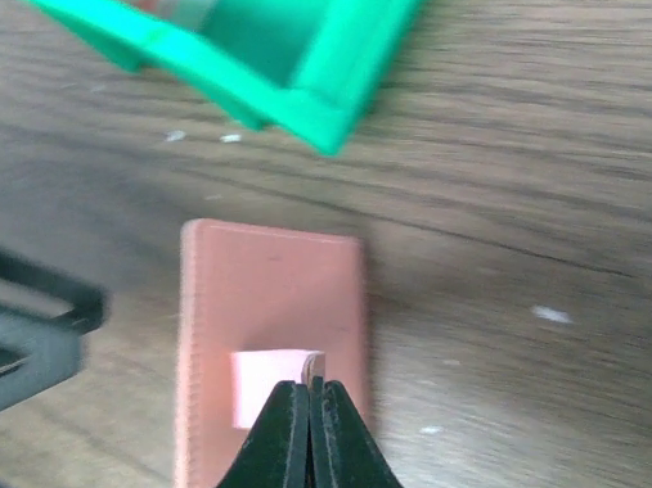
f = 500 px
I need to know which is nearer the camera, the point at x=208, y=134 or the point at x=39, y=267.
=> the point at x=39, y=267
From the camera, how far is the point at x=580, y=367 in centimeters?
=> around 17.7 centimetres
Camera distance of the point at x=5, y=49 in centimeters?
=> around 31.5 centimetres
Does the gap between the lens and the point at x=507, y=191 exceed 8 centimetres?
=> yes
From where this photo was taken, how far away is the point at x=274, y=44 in centimeters?
=> around 24.2 centimetres
Does the point at x=275, y=116 fall at a range of less than 36 centimetres from the camera?
=> yes
